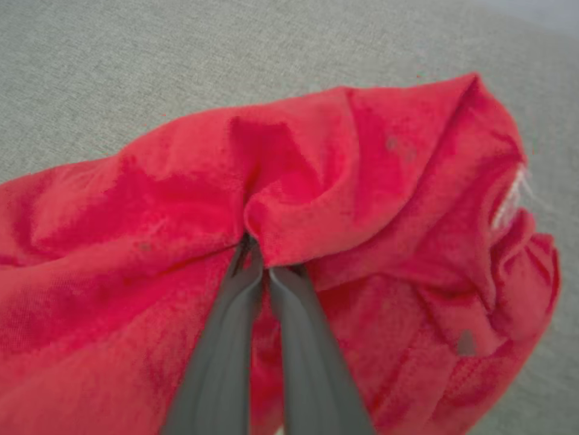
closest to lens, the spot at pixel <112, 297> or the spot at pixel <541, 52>:
spot at pixel <112, 297>
camera range to the spot at pixel <405, 381> (metres):
0.108
proximity winner the spot at pixel <106, 229> vs the spot at pixel <347, 22>:
spot at pixel <106, 229>
